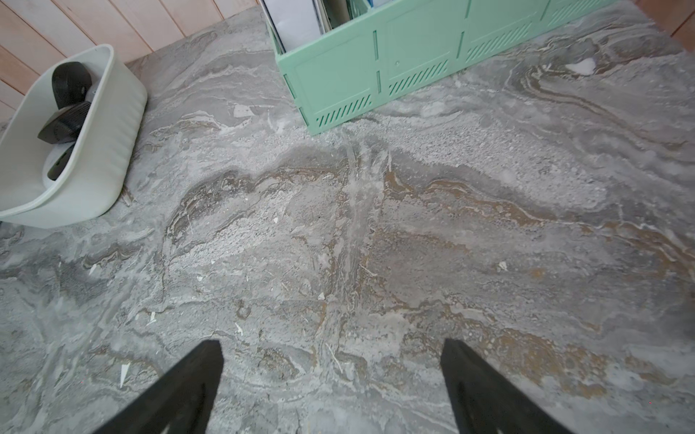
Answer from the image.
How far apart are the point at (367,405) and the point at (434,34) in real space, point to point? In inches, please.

11.3

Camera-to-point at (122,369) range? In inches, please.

9.1

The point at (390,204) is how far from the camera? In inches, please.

8.8

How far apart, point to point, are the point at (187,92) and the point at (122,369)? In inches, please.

13.5

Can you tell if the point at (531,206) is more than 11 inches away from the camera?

no

